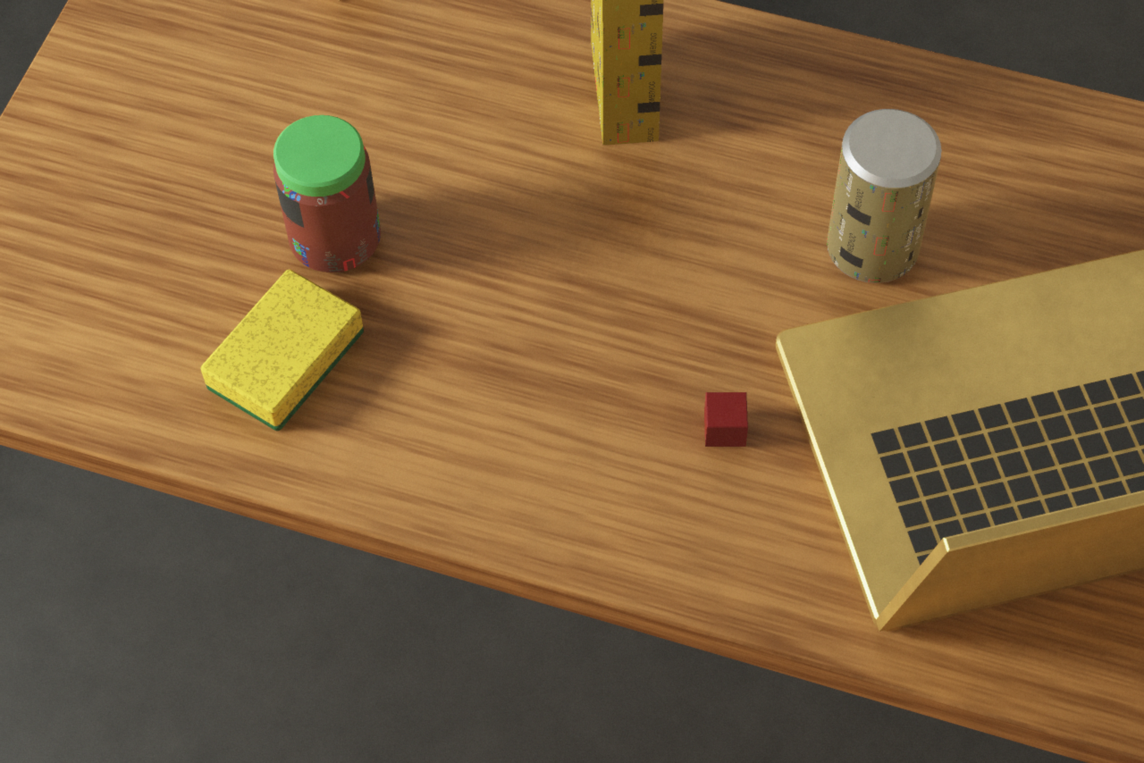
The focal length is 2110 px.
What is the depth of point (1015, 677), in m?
1.34
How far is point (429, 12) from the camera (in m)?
1.63
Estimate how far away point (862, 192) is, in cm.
140.8
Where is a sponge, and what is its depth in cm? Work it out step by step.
Position in the image: (282, 349)
Edge pixels: (234, 405), (330, 292)
Apparent span = sqrt((330 - 234)^2 + (405 - 292)^2) = 148 px
Real span ≈ 10.3 cm
Distance = focal length * real span / apparent span = 2110 * 10.3 / 148 = 146.8 cm
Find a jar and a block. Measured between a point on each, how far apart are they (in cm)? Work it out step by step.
Jar: at (326, 193), depth ≈ 142.2 cm
Block: at (726, 419), depth ≈ 140.8 cm
Offset across the image ≈ 30.9 cm
Depth offset = 142.2 - 140.8 = 1.4 cm
Total distance = sqrt(offset across the image^2 + depth offset^2) = sqrt(30.9^2 + 1.4^2) = 30.9 cm
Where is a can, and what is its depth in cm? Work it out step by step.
Position in the image: (883, 195)
Edge pixels: (836, 185), (928, 206)
Apparent span = sqrt((928 - 836)^2 + (206 - 185)^2) = 94 px
Real span ≈ 6.4 cm
Distance = focal length * real span / apparent span = 2110 * 6.4 / 94 = 143.7 cm
